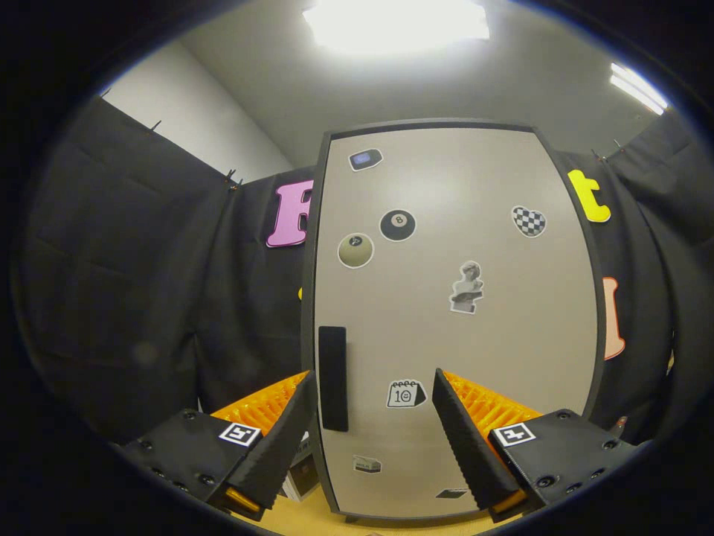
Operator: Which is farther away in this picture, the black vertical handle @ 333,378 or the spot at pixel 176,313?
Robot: the spot at pixel 176,313
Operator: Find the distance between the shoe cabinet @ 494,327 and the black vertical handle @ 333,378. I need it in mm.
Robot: about 183 mm
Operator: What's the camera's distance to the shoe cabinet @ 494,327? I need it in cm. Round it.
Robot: about 22 cm
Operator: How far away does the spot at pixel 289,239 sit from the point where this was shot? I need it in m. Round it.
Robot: about 0.84 m
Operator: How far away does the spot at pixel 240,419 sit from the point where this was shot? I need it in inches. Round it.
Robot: about 3 in
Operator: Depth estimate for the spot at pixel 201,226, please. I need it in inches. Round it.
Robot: about 40 in
